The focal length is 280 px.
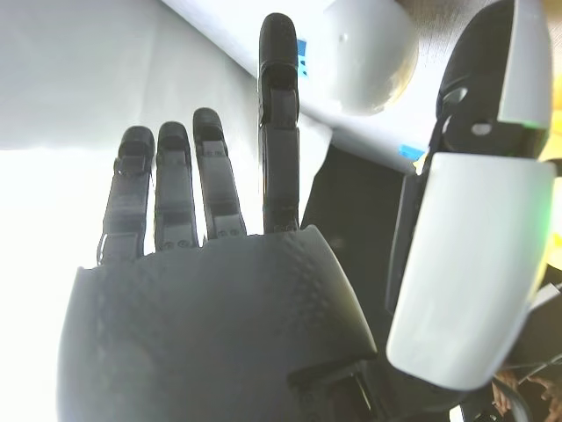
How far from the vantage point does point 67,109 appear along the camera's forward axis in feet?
0.78
